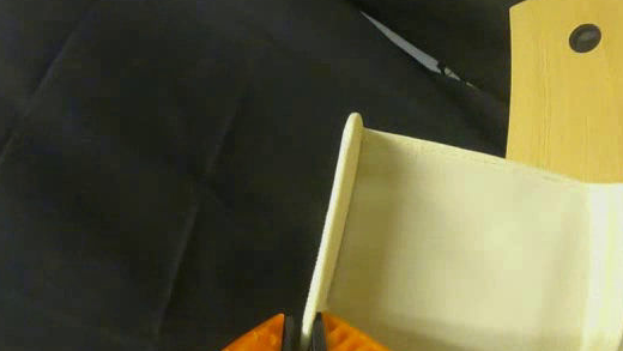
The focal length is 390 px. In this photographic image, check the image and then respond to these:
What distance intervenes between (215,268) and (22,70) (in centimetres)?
56.3

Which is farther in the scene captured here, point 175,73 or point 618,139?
point 175,73

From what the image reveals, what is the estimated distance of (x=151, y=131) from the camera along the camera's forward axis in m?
0.651

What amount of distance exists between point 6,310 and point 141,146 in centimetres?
45.2

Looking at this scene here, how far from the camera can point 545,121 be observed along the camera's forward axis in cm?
47.3

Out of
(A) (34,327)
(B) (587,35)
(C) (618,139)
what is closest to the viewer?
(C) (618,139)

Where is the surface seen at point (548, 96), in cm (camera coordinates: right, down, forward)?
(34.1, -12.6, 48.2)

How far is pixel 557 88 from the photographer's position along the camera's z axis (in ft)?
1.539

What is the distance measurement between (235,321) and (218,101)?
1.551ft

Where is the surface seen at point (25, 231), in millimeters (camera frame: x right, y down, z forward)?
(-500, 120, 555)

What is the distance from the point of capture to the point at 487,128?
95.0 cm

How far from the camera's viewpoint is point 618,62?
378 mm

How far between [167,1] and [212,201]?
0.453 m

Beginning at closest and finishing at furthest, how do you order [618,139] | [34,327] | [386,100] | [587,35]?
1. [618,139]
2. [587,35]
3. [34,327]
4. [386,100]

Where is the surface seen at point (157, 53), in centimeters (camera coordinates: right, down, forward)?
(-28.4, -25.8, 65.6)

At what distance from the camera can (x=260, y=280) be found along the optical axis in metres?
0.707

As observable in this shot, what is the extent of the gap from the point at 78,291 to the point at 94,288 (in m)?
0.032

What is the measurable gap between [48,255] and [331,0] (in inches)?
32.39

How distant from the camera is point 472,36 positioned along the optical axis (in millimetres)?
797

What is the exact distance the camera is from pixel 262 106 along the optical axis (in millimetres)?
725

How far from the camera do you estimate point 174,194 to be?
66.1 centimetres

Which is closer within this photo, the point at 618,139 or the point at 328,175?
the point at 618,139

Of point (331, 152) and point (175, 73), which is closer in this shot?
point (175, 73)
